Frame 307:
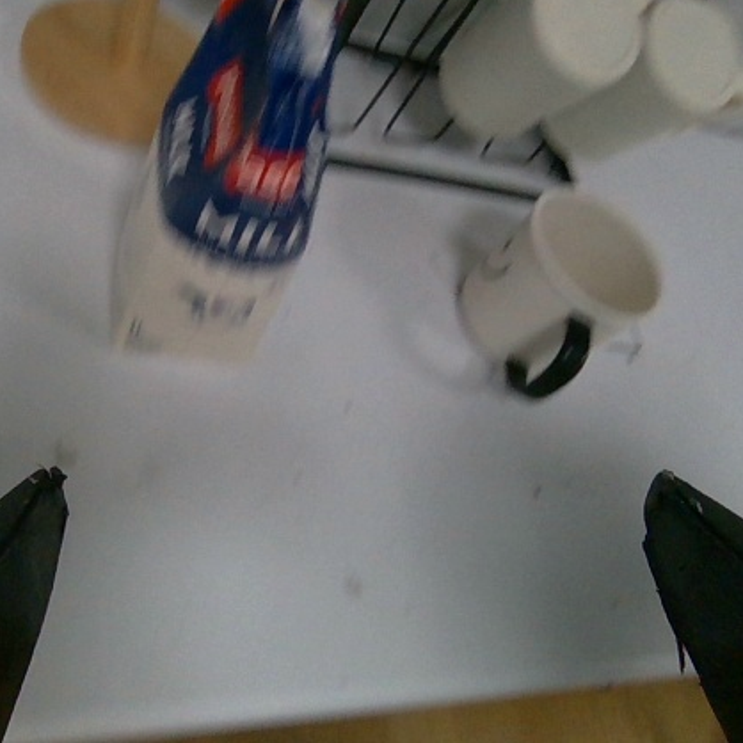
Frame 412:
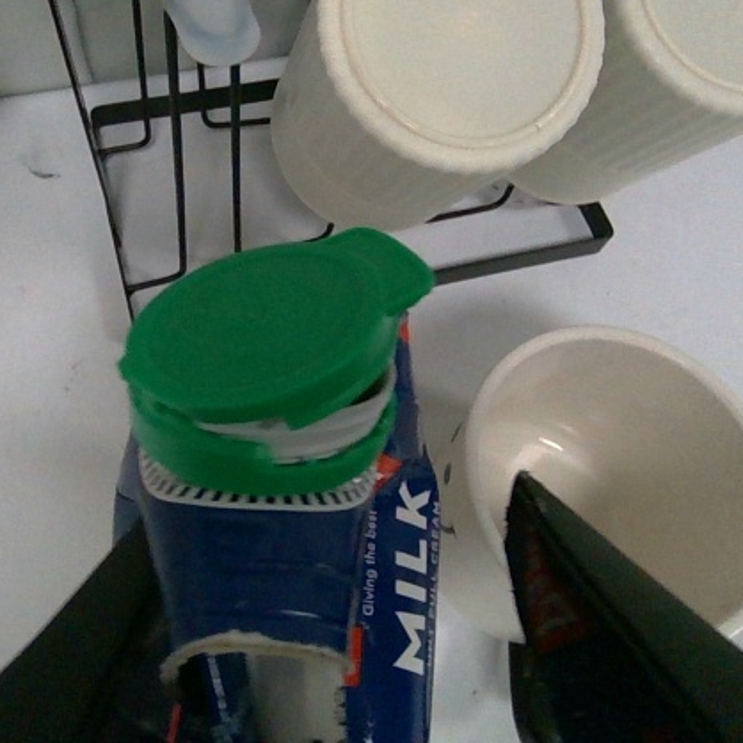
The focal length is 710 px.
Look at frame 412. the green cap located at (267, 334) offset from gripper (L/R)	left 1cm
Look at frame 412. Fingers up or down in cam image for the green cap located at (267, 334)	up
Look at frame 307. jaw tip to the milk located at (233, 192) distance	16cm
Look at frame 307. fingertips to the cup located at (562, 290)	32cm
